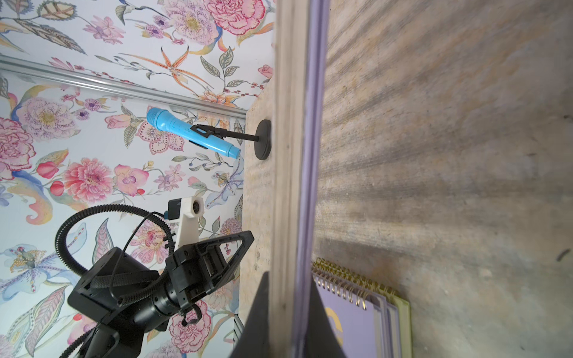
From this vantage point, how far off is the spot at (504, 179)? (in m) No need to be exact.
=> 0.15
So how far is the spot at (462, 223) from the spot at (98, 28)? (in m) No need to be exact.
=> 0.75
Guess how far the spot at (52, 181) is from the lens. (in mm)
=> 584
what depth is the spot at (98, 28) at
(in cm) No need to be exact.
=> 47
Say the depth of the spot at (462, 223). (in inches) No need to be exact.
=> 7
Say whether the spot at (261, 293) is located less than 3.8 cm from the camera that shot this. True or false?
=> false
